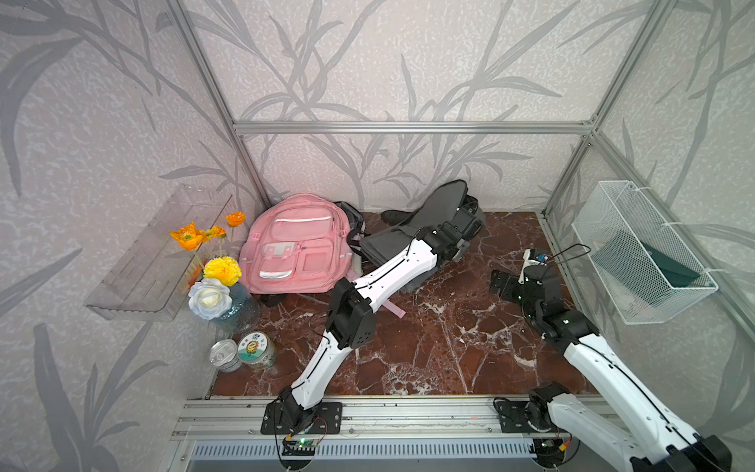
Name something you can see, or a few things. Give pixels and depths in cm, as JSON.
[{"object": "silver tin can", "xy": [223, 353], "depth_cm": 80.9}, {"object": "teal glass vase", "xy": [242, 312], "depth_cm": 84.6}, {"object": "green labelled tin can", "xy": [256, 349], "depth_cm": 78.6}, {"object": "green book", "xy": [673, 272], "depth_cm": 64.1}, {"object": "small orange artificial flower", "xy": [236, 218], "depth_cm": 75.1}, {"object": "white wire mesh basket", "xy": [654, 277], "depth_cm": 62.0}]
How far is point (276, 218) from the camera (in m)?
1.11
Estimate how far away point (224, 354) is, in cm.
80.5
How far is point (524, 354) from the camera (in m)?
0.86
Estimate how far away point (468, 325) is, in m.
0.92
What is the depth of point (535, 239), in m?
1.15
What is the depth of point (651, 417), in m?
0.42
